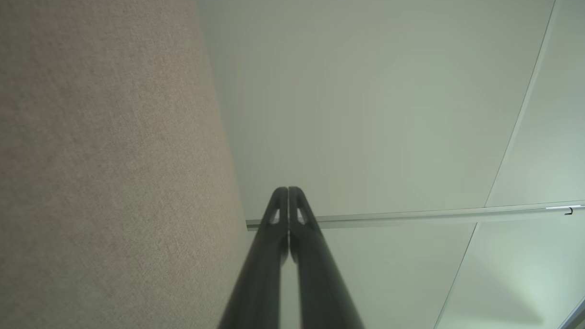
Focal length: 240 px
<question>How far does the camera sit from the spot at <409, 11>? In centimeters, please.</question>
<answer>62.1</answer>
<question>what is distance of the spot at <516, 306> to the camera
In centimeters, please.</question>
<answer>106.3</answer>
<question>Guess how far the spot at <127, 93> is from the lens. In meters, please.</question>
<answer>0.192</answer>
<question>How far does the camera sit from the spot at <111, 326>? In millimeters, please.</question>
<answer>160</answer>
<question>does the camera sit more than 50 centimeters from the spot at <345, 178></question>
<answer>Yes</answer>
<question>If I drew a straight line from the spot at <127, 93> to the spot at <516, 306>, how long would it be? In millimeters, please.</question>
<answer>1691</answer>
